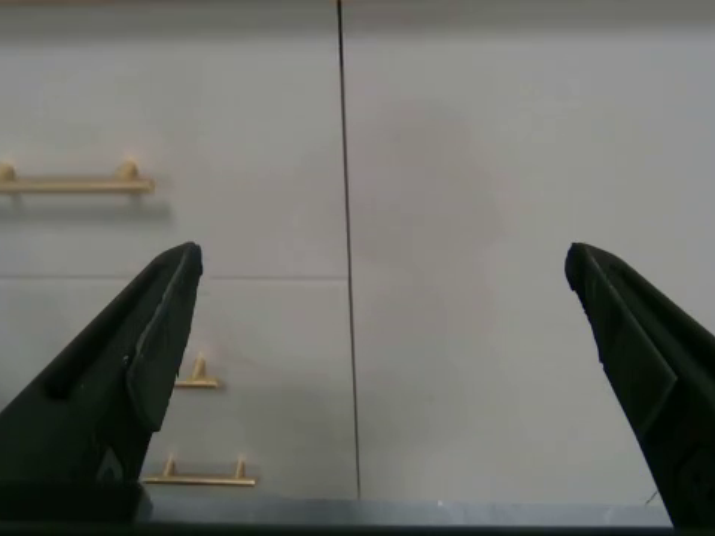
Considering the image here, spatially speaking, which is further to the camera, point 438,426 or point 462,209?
point 438,426

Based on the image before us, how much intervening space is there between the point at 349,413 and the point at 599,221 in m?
0.33

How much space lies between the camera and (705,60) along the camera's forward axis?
257mm

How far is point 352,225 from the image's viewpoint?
0.34m

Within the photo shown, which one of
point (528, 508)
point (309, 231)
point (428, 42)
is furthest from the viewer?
point (528, 508)

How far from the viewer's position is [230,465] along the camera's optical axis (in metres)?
0.64

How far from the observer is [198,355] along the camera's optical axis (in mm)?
461

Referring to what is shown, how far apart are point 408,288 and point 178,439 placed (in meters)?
0.38

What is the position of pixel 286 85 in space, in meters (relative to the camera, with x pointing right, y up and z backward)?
(-0.039, 0.101, -0.270)

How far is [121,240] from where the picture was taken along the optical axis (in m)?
0.36

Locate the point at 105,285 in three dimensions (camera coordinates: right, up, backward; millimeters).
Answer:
(-205, -14, -391)

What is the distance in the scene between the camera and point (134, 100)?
27.7 cm

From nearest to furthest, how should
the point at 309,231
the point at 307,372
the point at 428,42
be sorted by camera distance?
1. the point at 428,42
2. the point at 309,231
3. the point at 307,372

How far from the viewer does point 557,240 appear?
0.35m

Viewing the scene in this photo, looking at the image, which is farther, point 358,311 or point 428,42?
point 358,311

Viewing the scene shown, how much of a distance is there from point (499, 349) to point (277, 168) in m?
0.27

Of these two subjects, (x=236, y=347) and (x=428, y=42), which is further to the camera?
(x=236, y=347)

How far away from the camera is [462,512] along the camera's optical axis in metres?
0.74

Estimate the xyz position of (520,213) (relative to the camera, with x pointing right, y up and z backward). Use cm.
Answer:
(11.1, 3.7, -33.5)

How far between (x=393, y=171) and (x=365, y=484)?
1.745 feet

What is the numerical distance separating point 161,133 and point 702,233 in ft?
1.22

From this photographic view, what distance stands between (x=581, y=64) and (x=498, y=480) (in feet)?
1.93

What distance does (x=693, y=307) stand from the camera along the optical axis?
0.41 meters
